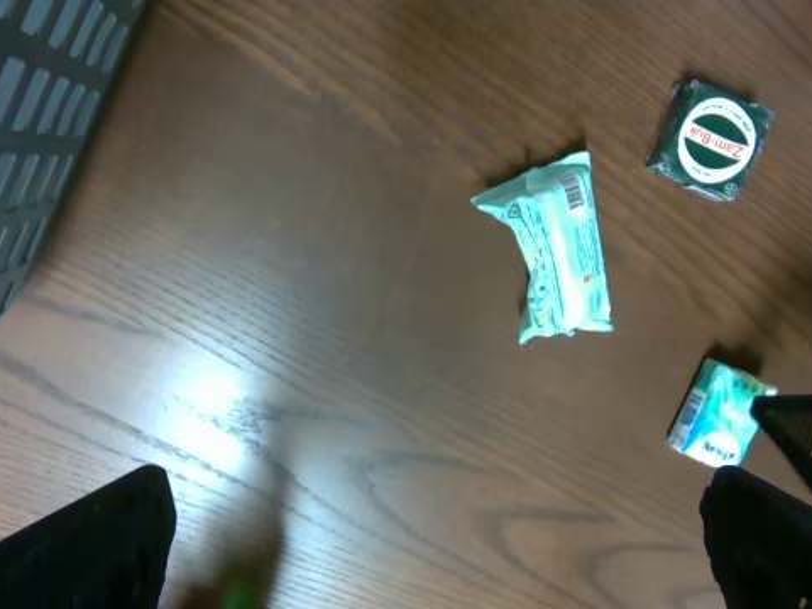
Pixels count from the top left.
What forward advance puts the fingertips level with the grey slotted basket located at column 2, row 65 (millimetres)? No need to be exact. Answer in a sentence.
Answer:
The grey slotted basket located at column 2, row 65 lies ahead of the gripper tips, along the gripper axis, by 147mm.
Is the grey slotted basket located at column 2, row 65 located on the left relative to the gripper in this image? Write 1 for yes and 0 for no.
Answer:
1
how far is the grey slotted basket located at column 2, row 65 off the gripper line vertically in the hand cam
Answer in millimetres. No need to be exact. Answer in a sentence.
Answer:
The TCP, moving up or down in the tool frame to center on the grey slotted basket located at column 2, row 65, needs to go 64mm up.
